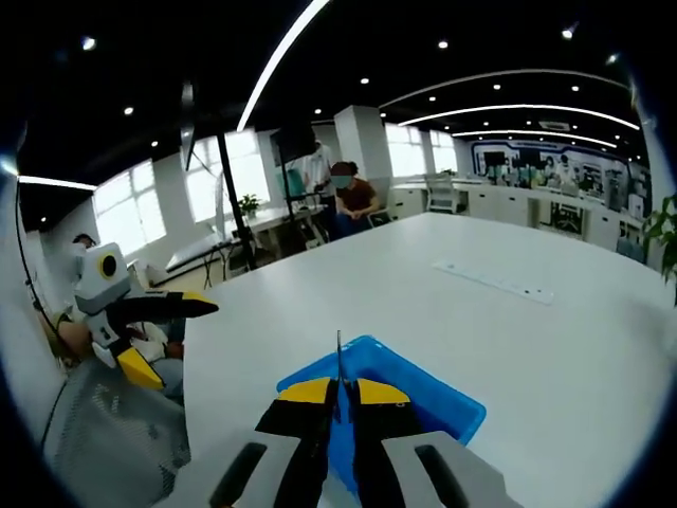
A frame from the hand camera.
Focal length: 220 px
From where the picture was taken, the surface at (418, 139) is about 489 centimetres away.
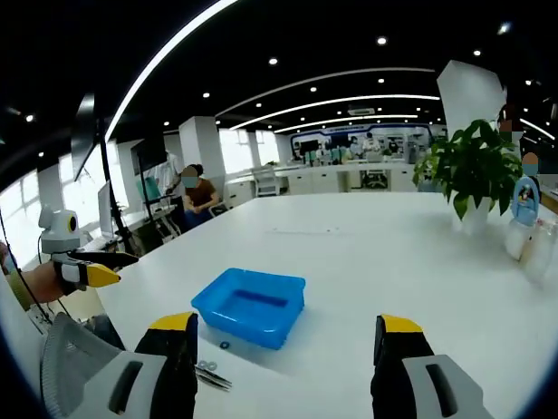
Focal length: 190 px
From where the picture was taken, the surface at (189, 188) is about 208 centimetres away.
